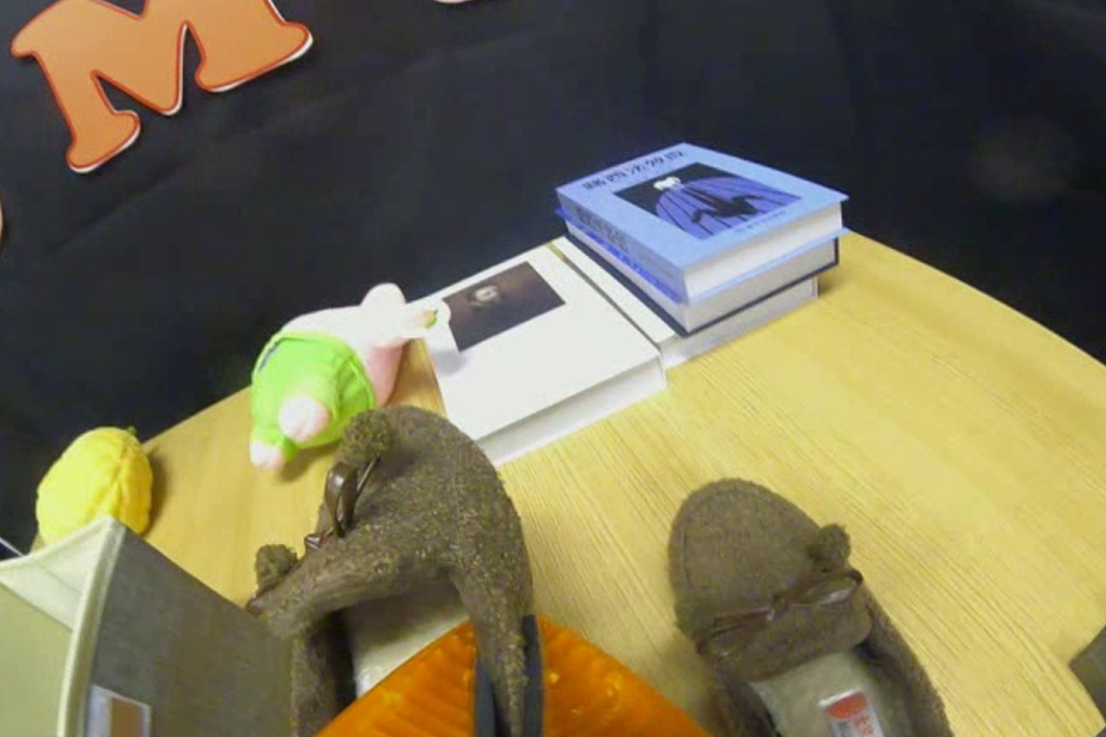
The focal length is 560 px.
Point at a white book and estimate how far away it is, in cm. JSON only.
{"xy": [543, 360], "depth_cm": 43.5}
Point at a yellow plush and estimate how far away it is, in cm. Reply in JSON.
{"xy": [96, 483], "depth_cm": 45.0}
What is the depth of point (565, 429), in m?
0.41
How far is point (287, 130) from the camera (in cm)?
57.7
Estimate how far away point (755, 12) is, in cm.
58.9
